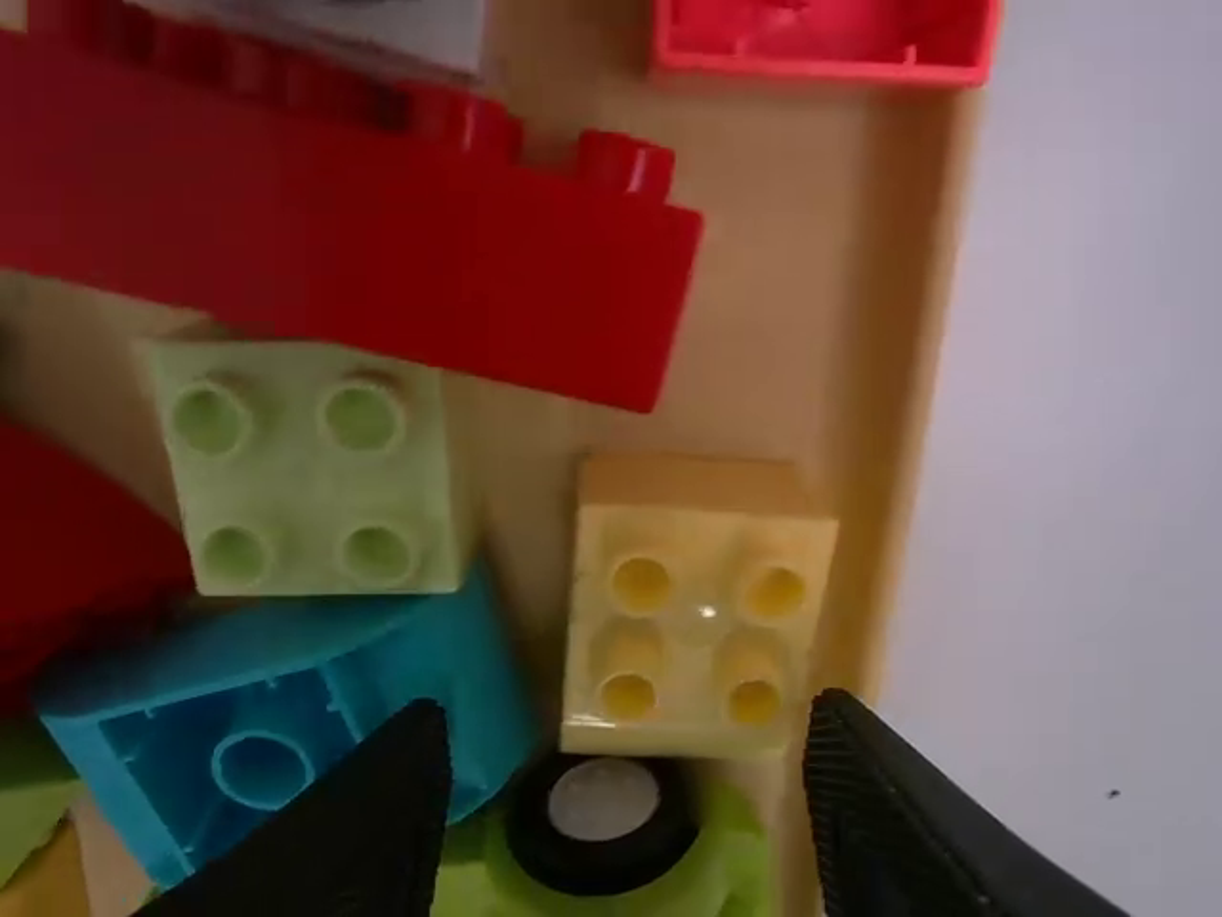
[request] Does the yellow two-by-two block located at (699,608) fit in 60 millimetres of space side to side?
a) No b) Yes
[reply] b)
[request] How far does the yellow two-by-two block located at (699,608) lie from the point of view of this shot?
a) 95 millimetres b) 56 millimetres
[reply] a)
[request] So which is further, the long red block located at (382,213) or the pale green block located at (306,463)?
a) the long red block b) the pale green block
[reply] b)
